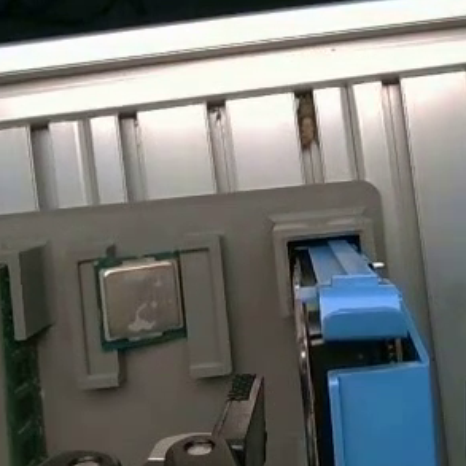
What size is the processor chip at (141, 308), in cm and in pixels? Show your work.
Real span ≈ 3.6 cm
Endpoints: (136, 258), (145, 342)
Apparent span = sqrt((145 - 136)^2 + (342 - 258)^2) = 84 px
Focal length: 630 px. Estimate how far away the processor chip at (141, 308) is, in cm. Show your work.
Depth = focal length * real span / apparent span = 630 * 3.6 / 84 = 27.0 cm
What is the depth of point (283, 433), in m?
0.272
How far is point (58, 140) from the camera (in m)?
0.282
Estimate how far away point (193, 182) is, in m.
0.283
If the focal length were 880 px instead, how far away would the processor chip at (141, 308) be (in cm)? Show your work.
Depth = focal length * real span / apparent span = 880 * 3.6 / 84 = 37.7 cm
